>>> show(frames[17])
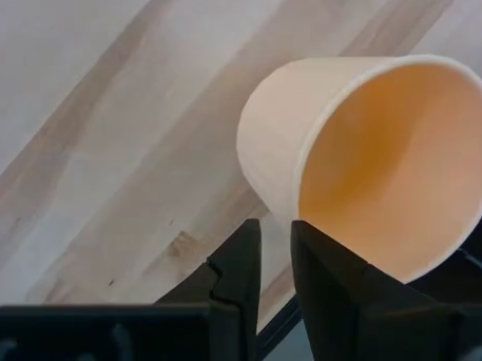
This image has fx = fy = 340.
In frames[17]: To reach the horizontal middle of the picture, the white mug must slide left.
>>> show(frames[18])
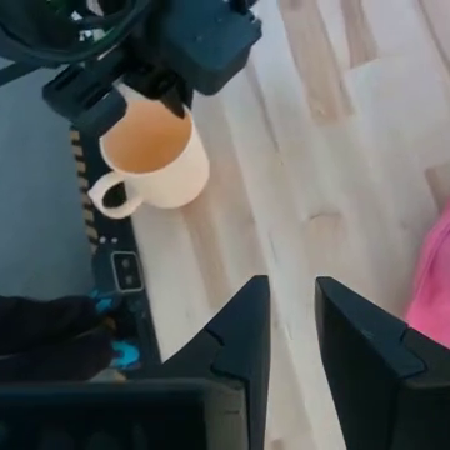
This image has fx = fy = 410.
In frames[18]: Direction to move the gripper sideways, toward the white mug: left.
